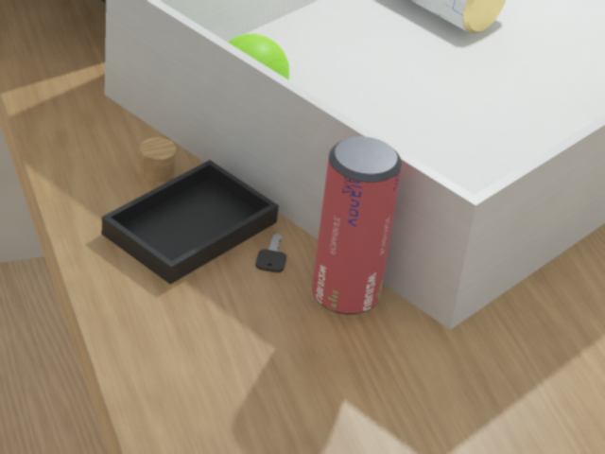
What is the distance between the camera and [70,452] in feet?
6.396

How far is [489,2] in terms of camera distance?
4.994 ft

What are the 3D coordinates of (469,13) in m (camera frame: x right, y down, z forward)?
(0.157, -0.201, 1.506)

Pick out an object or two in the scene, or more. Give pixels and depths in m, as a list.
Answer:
- key (271, 257): 1.250 m
- tray (189, 220): 1.277 m

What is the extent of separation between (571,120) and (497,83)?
8.1 centimetres

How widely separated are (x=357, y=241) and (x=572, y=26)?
51.1 centimetres

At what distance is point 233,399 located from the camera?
112.9 centimetres

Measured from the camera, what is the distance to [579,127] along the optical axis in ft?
4.701

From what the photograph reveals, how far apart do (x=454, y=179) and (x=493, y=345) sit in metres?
0.202

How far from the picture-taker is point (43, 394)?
2.021m

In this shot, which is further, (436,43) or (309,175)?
(436,43)

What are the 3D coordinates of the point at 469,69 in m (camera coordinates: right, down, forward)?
(0.156, -0.147, 1.491)

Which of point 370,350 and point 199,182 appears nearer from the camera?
point 370,350

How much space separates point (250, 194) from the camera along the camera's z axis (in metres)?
1.291

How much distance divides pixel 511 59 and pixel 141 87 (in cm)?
36.9

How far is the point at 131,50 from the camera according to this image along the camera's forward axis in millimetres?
1353

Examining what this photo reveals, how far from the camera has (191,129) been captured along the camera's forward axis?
1338mm

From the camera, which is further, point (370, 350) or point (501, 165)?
point (501, 165)
